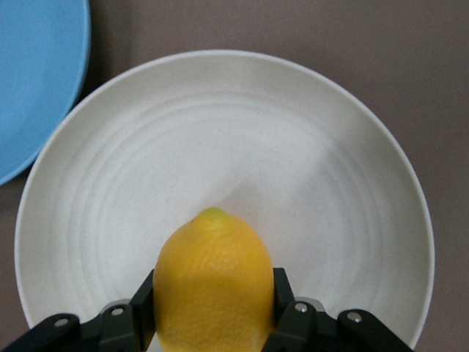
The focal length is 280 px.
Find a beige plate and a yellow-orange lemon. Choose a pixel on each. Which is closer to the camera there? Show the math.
Beige plate: pixel (293, 161), depth ≈ 15.9 cm
Yellow-orange lemon: pixel (212, 286), depth ≈ 12.9 cm
Depths: 12.9 < 15.9
Closer: yellow-orange lemon
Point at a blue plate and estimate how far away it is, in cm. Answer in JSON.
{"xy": [29, 81], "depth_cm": 16.4}
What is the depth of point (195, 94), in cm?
15.1
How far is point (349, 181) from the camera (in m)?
0.157
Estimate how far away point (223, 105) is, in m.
0.155
